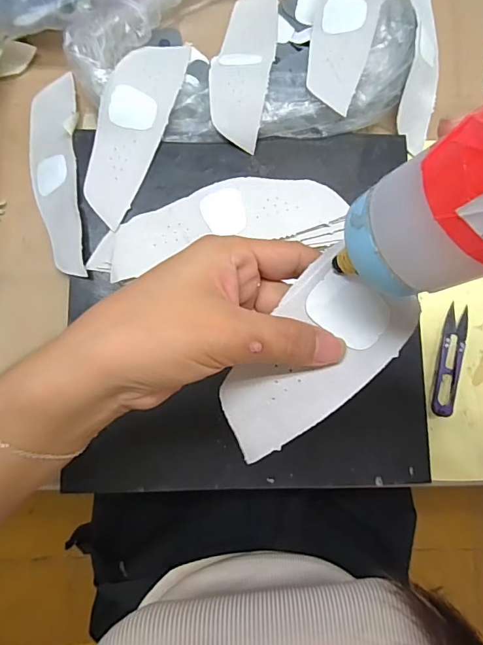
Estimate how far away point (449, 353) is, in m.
0.381
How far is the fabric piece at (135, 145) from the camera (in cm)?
37.3
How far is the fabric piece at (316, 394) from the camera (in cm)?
21.4
